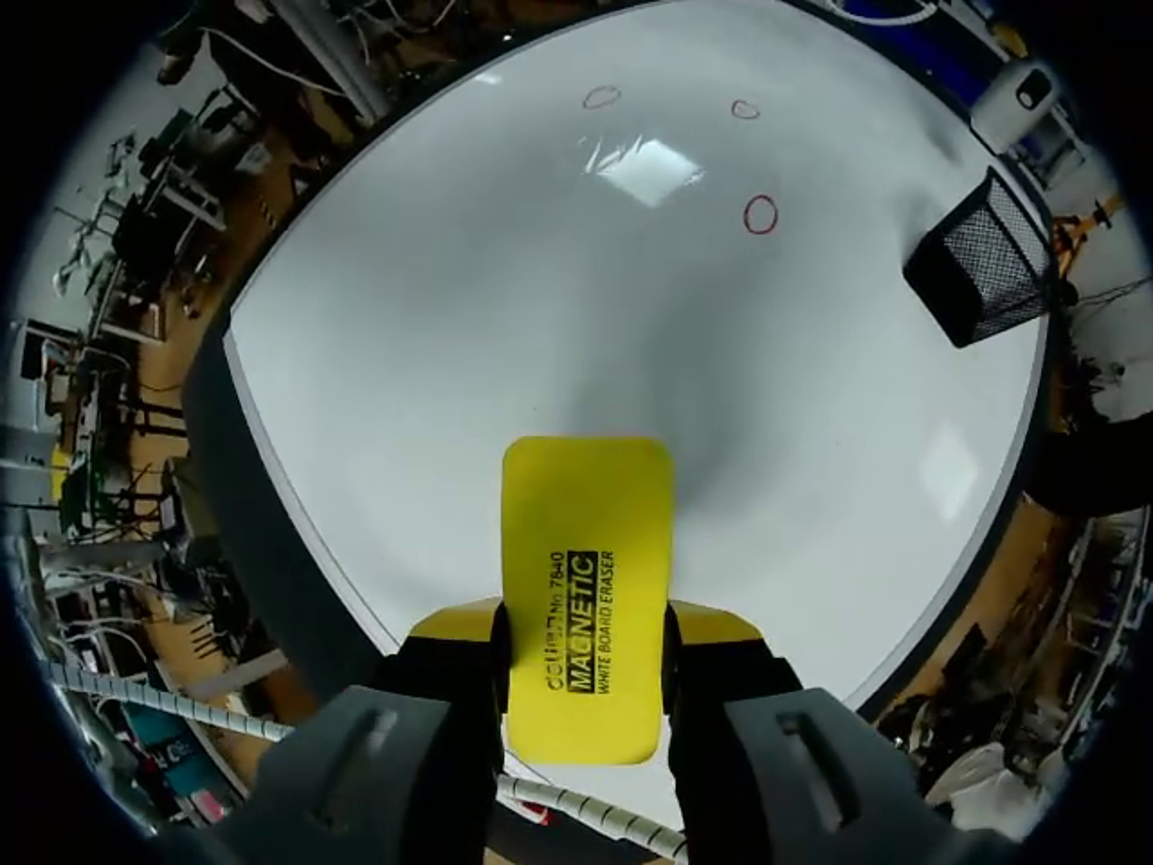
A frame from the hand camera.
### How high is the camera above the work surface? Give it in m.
0.185m

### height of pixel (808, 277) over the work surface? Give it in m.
0.000m

